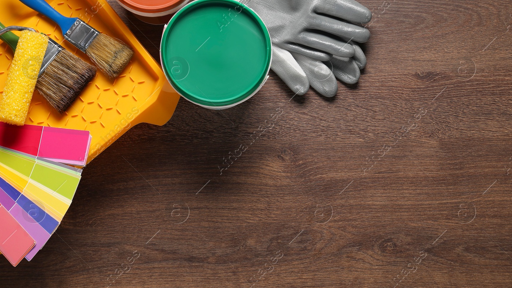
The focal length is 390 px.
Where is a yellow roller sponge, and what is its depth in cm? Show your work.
Location: (22, 77)
Edge pixels: (10, 123), (35, 33)
Span in the image = √((35 - 10)² + (123 - 33)²) = 93 px
Physical span ≈ 11.5 cm
Depth = focal length · physical span / span in the image = 390 · 11.5 / 93 = 48.2 cm
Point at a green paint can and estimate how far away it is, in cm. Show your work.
Location: (216, 52)
Edge pixels: (178, 12), (254, 92)
Span in the image = √((254 - 178)² + (92 - 12)²) = 110 px
Physical span ≈ 14.2 cm
Depth = focal length · physical span / span in the image = 390 · 14.2 / 110 = 50.3 cm
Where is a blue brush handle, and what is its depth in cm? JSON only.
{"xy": [39, 5], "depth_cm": 51.0}
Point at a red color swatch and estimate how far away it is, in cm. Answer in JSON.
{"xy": [8, 236], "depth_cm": 47.6}
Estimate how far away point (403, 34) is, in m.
0.605
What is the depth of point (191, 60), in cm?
50.2
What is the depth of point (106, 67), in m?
0.511
